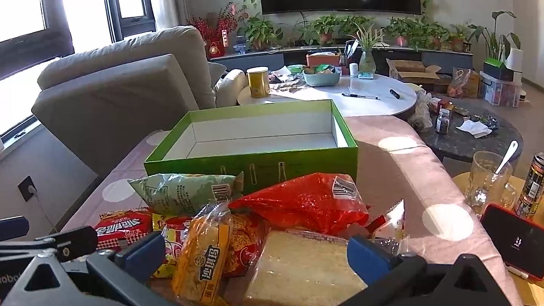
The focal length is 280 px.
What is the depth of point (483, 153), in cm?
39.3
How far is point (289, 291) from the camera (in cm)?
18.7
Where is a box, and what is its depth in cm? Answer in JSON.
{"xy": [277, 142], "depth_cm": 50.9}
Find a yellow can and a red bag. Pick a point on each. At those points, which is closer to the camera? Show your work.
Yellow can: at (258, 74), depth ≈ 106.4 cm
Red bag: at (323, 203), depth ≈ 24.3 cm
Comparison: 24.3 < 106.4
Closer to the camera: red bag
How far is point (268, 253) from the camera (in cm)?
21.9
